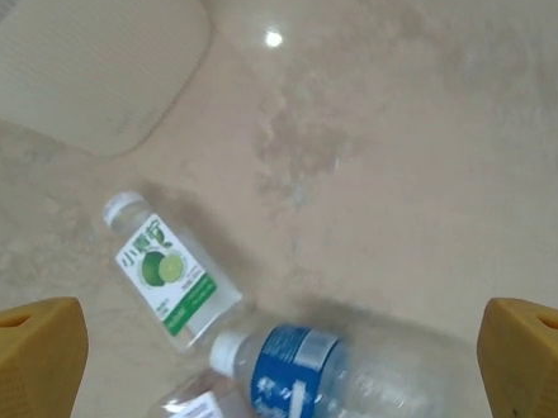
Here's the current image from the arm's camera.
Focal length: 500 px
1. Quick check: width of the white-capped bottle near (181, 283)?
It's about 6.3 cm across.
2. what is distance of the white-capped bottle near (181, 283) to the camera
Roughly 39.4 cm.
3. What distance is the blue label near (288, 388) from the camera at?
The blue label near (288, 388) sits about 31.2 cm away.
